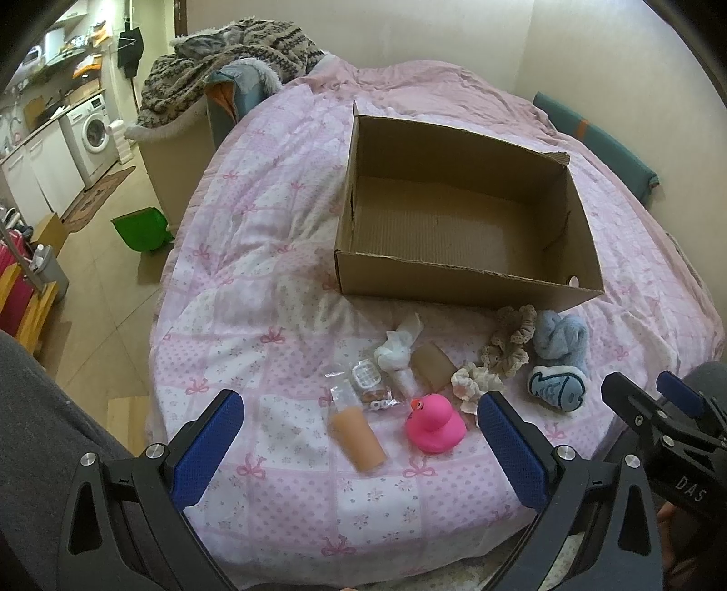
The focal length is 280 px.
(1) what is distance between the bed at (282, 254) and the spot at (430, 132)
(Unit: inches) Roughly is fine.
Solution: About 9 in apart.
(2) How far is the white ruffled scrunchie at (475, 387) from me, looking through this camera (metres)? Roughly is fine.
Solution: It's about 0.21 m away.
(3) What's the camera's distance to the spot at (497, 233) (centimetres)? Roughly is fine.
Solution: The camera is 34 cm from the spot at (497, 233).
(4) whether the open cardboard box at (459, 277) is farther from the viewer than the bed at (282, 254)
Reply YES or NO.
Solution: NO.
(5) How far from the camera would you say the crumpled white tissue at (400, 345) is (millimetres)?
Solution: I'd estimate 241 mm.
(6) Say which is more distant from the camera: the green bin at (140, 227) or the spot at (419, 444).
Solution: That's the green bin at (140, 227).
